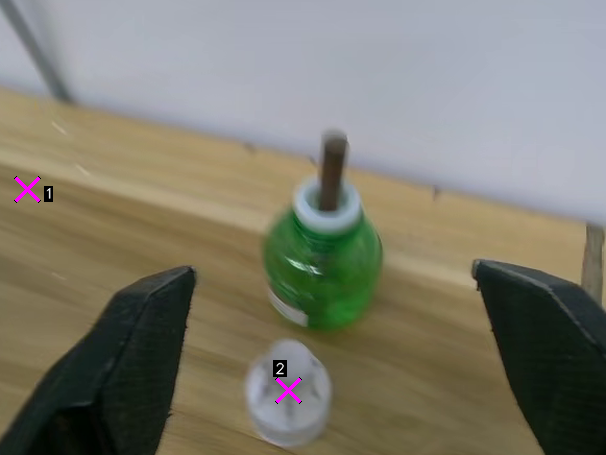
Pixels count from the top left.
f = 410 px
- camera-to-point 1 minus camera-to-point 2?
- 3.5 inches
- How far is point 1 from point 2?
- 7.1 inches
